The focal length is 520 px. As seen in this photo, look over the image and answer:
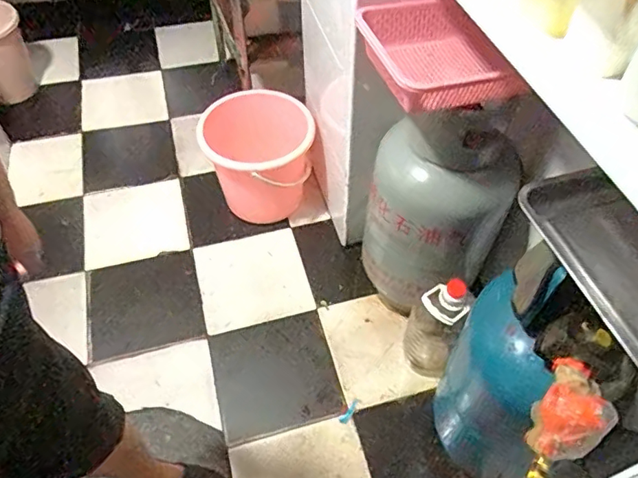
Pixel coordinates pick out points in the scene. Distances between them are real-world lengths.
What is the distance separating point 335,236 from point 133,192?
0.693m

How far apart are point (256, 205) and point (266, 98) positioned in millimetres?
325

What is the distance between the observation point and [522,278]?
41.07 inches

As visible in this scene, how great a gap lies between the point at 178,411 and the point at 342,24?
95.1cm

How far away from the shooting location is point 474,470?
1.090 meters

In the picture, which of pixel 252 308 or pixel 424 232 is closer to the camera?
pixel 424 232

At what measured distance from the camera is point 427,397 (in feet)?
4.125

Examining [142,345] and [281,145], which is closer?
[142,345]

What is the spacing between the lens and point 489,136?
0.966 meters

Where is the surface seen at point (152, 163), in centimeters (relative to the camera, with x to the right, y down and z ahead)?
(-56.2, -25.4, 179.4)

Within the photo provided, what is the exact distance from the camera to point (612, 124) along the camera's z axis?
1.758 ft

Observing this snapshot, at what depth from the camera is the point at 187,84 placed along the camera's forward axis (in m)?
2.042

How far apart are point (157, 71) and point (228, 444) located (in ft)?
4.814

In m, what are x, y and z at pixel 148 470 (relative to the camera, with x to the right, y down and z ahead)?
(-0.334, 0.455, 1.040)

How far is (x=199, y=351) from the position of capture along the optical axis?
137.5 cm

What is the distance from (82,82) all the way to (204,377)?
53.34 inches

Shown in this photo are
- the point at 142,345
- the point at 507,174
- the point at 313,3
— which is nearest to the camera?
the point at 507,174

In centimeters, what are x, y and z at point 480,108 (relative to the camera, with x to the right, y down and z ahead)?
(29.5, -23.8, 94.6)

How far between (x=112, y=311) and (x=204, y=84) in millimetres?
982

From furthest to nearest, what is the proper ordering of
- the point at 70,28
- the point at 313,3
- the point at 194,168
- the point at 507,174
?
1. the point at 70,28
2. the point at 194,168
3. the point at 313,3
4. the point at 507,174

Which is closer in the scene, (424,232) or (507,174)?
(507,174)

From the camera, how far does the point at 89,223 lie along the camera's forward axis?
1675mm

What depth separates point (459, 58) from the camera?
3.279 feet
